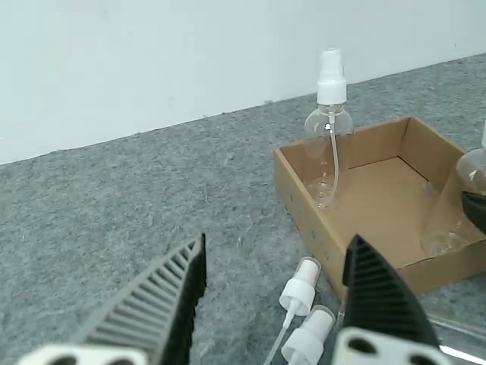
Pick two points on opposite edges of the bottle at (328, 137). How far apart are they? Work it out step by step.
True span ≈ 13.4 cm
Edge pixels: (325, 207), (332, 48)
Span in pixels = sqrt((332 - 325)^2 + (207 - 48)^2) = 159 px
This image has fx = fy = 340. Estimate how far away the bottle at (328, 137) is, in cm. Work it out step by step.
Depth = focal length * true span / span in pixels = 340 * 13.4 / 159 = 28.7 cm
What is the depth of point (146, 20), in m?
0.39
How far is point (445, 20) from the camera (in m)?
0.51
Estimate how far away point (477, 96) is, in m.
0.43
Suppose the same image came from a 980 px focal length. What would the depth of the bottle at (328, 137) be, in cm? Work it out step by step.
Depth = focal length * true span / span in pixels = 980 * 13.4 / 159 = 82.6 cm
